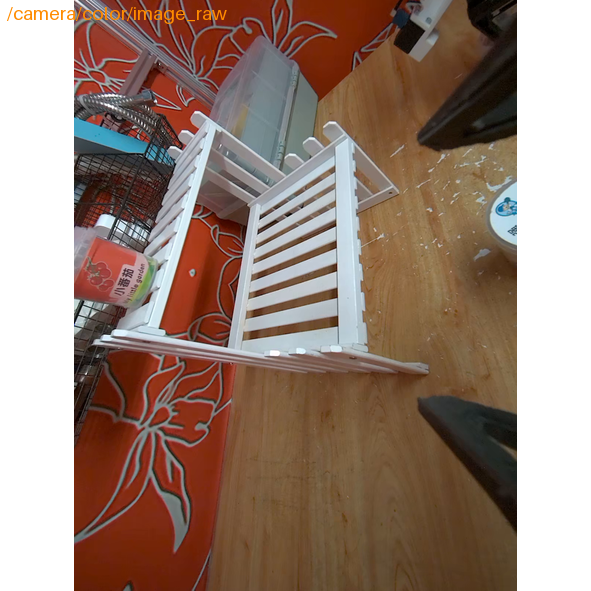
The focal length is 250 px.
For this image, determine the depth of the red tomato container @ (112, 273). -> Maybe 8.4 in.
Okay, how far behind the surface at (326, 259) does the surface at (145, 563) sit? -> Close to 5.9 in.
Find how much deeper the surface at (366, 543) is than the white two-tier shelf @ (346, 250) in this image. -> Roughly 2.0 in.
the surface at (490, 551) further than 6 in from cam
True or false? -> true
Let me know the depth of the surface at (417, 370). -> It's about 11.7 in away.
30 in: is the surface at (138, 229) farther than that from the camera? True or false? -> false
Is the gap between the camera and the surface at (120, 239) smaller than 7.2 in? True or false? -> false
